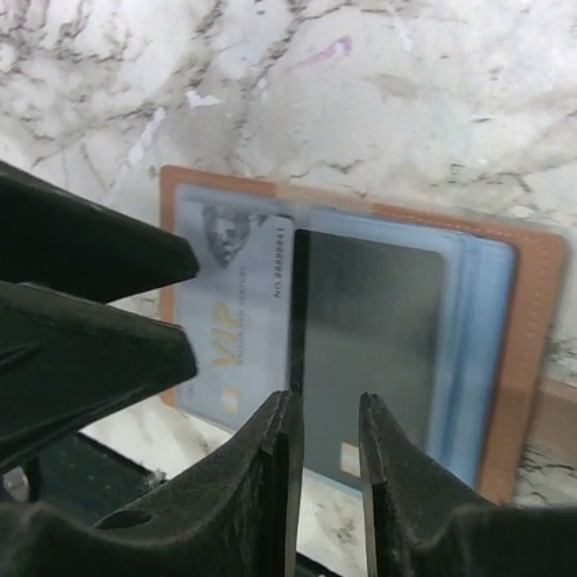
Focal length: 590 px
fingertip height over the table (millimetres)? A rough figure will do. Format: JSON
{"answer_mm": 53}
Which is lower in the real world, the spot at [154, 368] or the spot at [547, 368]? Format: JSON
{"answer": "spot at [547, 368]"}
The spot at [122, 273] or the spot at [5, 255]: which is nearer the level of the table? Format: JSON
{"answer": "spot at [122, 273]"}
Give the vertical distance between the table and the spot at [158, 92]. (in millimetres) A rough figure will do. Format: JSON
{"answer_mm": 0}
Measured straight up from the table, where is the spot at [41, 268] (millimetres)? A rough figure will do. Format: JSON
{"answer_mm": 67}
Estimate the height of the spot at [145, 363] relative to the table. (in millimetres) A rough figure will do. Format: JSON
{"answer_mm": 80}
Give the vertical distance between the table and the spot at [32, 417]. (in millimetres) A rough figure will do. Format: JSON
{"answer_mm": 99}
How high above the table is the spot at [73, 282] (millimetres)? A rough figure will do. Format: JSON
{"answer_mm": 60}
